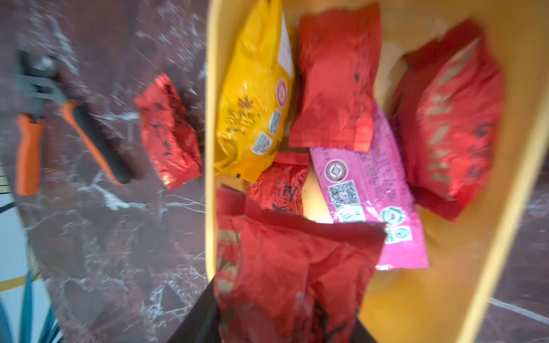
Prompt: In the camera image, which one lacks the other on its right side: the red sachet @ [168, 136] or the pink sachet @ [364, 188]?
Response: the pink sachet

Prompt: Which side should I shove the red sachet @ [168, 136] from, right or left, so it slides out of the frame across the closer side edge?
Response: right

